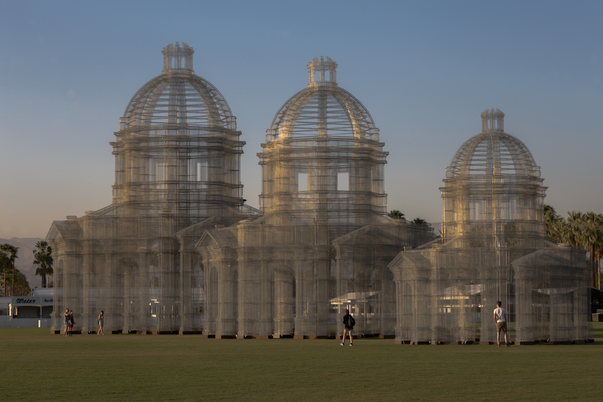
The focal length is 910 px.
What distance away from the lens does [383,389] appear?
19281mm

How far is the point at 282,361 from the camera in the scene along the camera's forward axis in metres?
27.5

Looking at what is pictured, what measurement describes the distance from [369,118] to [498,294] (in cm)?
1599

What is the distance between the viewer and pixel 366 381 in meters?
20.9

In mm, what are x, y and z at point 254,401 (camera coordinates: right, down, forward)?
(-893, 3814, 17312)

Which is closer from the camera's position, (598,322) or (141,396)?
(141,396)

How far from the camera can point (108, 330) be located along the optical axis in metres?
57.6

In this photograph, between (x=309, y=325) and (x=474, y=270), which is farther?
(x=309, y=325)

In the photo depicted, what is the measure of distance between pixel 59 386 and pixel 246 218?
112 ft

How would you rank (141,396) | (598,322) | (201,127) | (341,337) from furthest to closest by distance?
(598,322), (201,127), (341,337), (141,396)

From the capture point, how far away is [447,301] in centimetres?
3975

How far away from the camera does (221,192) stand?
2275 inches

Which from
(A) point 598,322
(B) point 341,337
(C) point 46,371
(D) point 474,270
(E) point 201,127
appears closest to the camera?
(C) point 46,371

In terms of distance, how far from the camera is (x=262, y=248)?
153 ft

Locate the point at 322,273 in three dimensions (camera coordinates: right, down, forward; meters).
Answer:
(1.07, 3.69, 46.59)

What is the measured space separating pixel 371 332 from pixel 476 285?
9.31 meters

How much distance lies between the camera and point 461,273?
125ft

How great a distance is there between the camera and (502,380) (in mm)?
20734

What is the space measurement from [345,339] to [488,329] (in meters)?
8.42

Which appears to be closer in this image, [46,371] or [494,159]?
[46,371]

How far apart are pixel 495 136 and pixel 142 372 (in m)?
25.3

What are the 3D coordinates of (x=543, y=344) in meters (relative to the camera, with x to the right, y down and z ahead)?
(9.95, 5.90, 37.47)

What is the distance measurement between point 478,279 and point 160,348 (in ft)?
43.9
